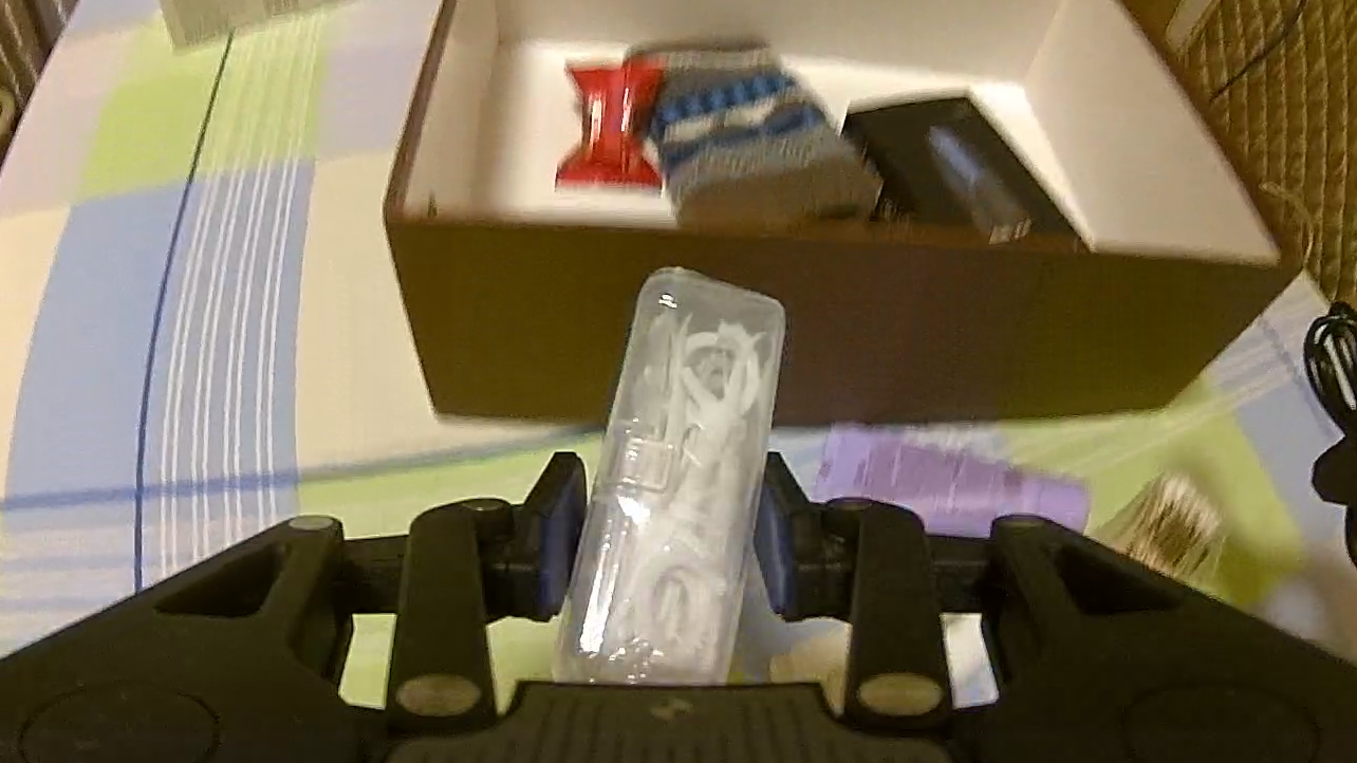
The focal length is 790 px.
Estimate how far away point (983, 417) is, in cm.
31.8
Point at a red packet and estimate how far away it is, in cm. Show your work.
Position in the image: (609, 126)
Endpoints: (608, 187), (609, 63)
Apparent span = sqrt((609 - 608)^2 + (187 - 63)^2) = 124 px
Real span ≈ 6.3 cm
Distance from the camera = focal length * real span / apparent span = 790 * 6.3 / 124 = 40.1 cm
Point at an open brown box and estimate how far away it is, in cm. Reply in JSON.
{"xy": [829, 327], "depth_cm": 25.3}
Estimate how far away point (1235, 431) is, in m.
0.33
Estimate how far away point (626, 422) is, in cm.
14.1
